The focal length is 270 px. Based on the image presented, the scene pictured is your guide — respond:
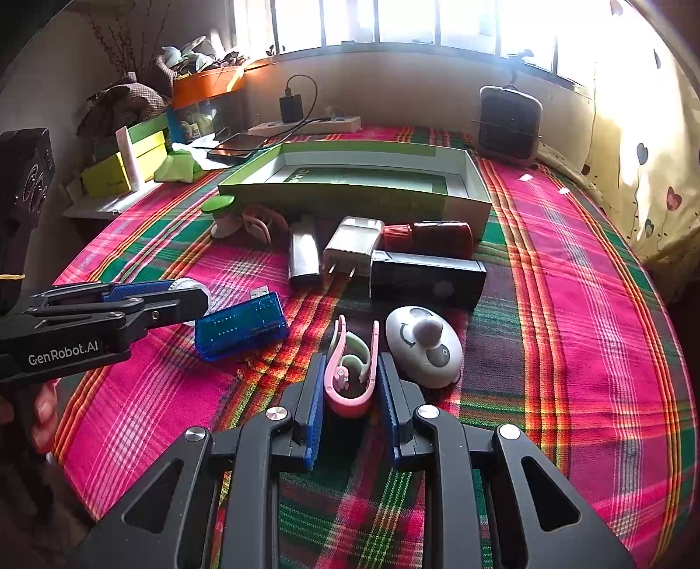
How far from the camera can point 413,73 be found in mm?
445

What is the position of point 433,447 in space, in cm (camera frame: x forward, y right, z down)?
(6.1, 2.3, 4.1)

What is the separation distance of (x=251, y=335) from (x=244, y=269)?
0.073m

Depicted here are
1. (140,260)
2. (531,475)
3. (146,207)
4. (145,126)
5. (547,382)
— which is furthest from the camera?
(145,126)

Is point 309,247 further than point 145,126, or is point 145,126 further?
point 145,126

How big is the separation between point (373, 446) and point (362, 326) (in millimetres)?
65

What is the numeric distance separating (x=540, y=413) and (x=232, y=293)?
0.199 metres

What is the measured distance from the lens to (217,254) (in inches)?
7.97

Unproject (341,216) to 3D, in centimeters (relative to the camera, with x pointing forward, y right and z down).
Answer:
(21.5, -0.5, -6.4)

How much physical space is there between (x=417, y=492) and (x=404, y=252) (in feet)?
0.428

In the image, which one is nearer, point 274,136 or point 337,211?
point 337,211

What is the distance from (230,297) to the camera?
0.168 m

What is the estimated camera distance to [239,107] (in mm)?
597

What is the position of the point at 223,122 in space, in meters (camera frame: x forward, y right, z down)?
(0.572, -0.343, -0.471)

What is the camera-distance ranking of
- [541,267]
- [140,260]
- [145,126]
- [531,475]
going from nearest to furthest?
[531,475] → [541,267] → [140,260] → [145,126]

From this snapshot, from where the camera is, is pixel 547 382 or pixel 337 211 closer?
pixel 547 382

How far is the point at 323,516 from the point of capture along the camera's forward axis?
0.080 meters

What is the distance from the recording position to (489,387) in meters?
0.116

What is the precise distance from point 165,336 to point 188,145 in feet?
1.174

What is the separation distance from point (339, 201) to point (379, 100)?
0.503 metres

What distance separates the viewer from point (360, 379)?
112 millimetres

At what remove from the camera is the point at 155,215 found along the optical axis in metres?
0.286

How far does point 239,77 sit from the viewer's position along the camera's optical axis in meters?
0.514
